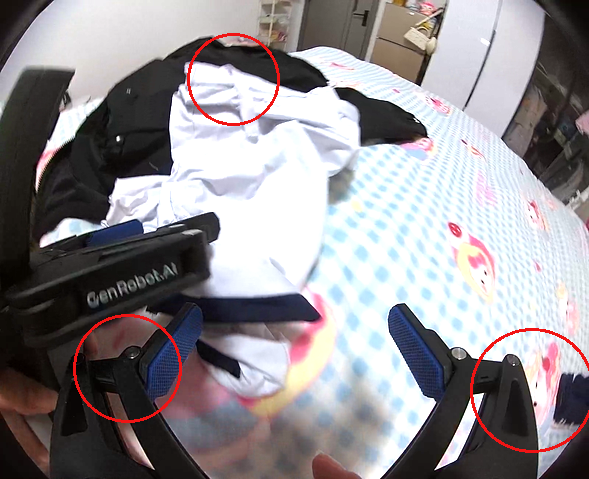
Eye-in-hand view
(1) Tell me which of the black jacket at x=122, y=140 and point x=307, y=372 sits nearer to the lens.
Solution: point x=307, y=372
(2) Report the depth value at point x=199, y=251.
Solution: 3.7 inches
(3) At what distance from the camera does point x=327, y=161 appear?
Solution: 9.1 inches
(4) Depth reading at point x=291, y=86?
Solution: 10.9 inches
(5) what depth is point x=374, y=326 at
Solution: 7.2 inches
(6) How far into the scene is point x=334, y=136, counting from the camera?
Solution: 8.9 inches
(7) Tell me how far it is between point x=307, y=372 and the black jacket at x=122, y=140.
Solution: 11.8 inches
